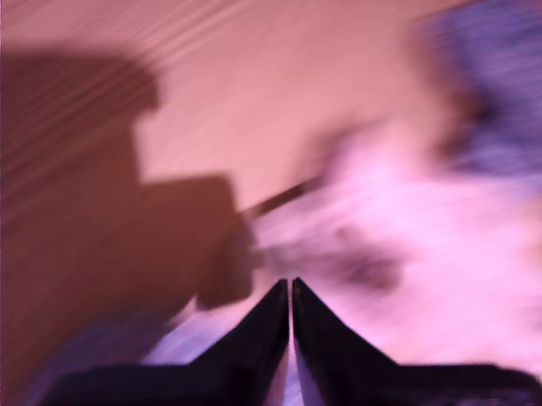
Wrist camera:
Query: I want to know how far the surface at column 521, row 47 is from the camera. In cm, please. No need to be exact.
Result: About 27cm.
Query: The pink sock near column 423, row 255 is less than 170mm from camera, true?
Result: No.
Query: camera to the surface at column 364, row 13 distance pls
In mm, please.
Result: About 251mm.
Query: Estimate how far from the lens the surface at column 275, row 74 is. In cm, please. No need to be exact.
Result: About 23cm.
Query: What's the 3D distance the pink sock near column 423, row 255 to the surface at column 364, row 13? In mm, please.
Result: About 162mm.
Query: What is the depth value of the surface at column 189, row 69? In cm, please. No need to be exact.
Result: About 21cm.
